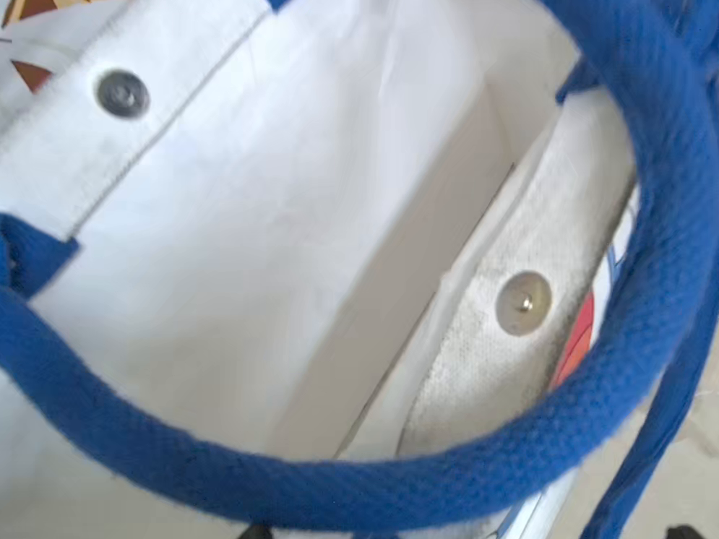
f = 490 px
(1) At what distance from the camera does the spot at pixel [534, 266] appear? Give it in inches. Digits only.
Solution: 4.2
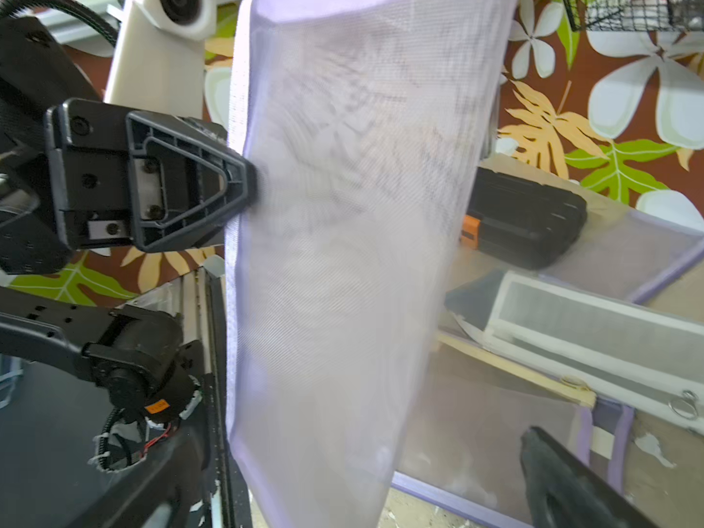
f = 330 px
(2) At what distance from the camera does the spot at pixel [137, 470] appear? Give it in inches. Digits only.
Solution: 3.0
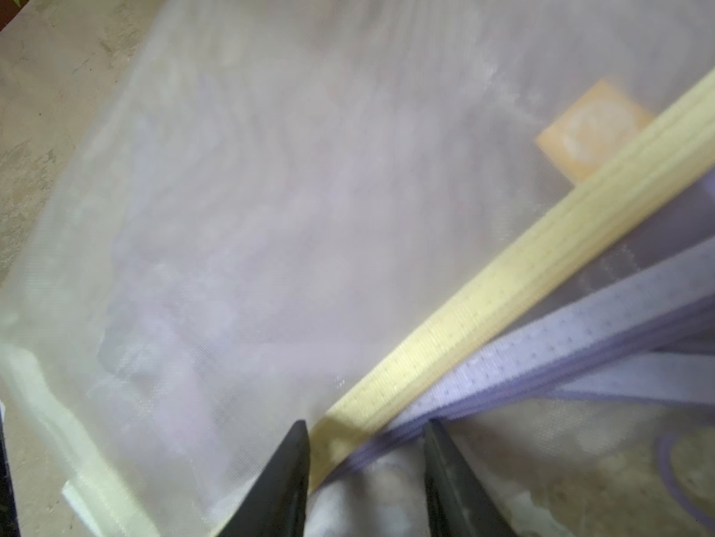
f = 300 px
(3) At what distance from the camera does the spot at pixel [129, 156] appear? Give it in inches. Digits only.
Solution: 7.4
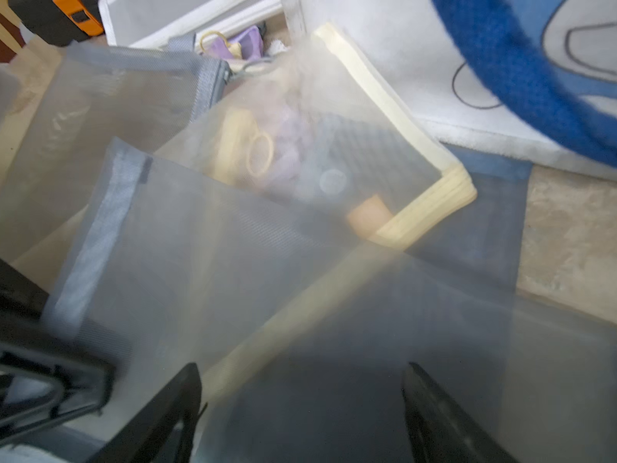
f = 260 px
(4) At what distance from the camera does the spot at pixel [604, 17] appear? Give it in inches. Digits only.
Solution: 3.6
